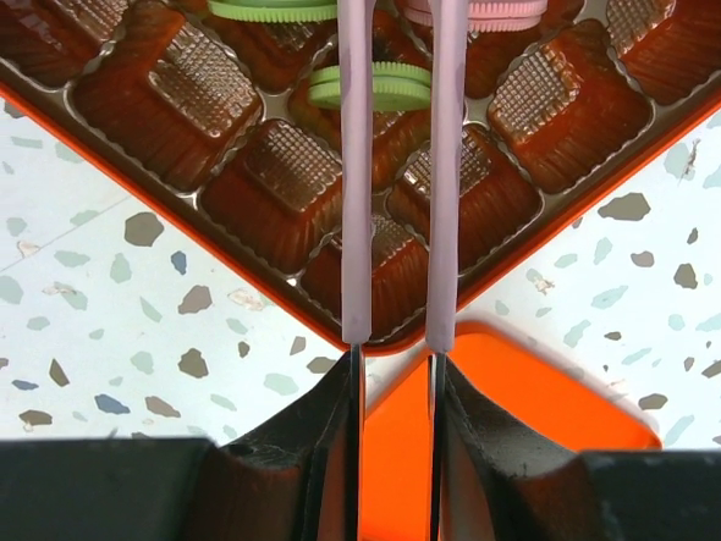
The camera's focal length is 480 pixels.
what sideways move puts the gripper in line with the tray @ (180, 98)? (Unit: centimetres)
Left: 8.1 centimetres.
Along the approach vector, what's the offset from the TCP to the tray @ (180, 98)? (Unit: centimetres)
~9.0 centimetres.
